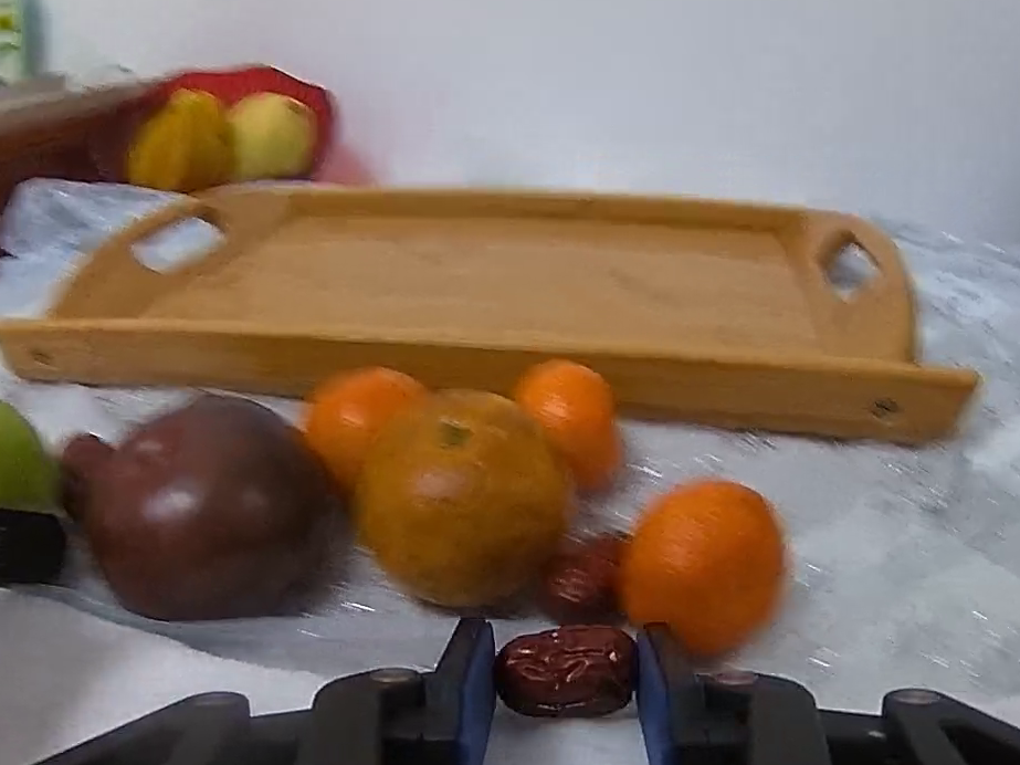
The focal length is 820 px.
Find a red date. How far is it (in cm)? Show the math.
Pixel: (568, 671)
Opposite edges: (564, 626), (567, 718)
Size in the image = √((567 - 564)² + (718 - 626)²) = 92 px
True size ≈ 1.6 cm
Distance = focal length · true size / size in the image = 820 · 1.6 / 92 = 14.3 cm
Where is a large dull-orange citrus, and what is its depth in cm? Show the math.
Pixel: (466, 511)
Opposite edges: (386, 574), (537, 423)
Size in the image = √((537 - 386)² + (574 - 423)²) = 214 px
True size ≈ 4.9 cm
Distance = focal length · true size / size in the image = 820 · 4.9 / 214 = 18.8 cm
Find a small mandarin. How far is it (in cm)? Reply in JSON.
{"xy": [704, 566], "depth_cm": 17.0}
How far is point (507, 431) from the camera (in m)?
0.186
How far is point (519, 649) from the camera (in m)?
0.137
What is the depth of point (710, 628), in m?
0.171
